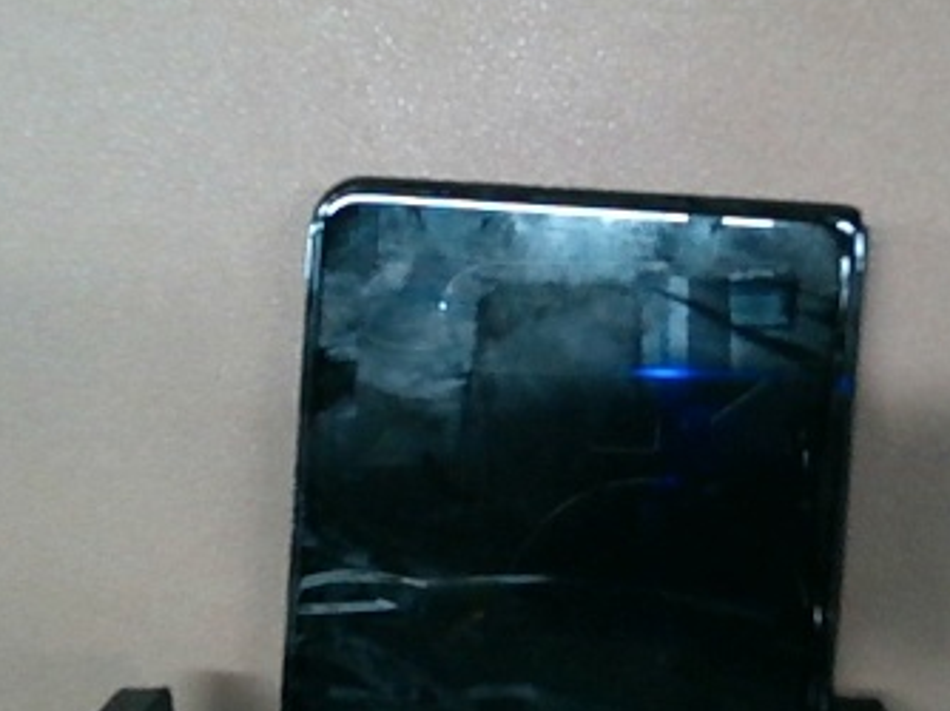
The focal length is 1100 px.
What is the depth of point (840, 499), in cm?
13.7
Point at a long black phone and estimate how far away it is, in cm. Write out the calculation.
Pixel: (567, 592)
Endpoints: (289, 586), (837, 620)
Span in pixels = sqrt((837 - 289)^2 + (620 - 586)^2) = 549 px
Actual span: about 7.0 cm
Depth = focal length * actual span / span in pixels = 1100 * 7.0 / 549 = 14.0 cm
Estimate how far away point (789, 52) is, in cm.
14.7
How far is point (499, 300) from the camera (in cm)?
13.9
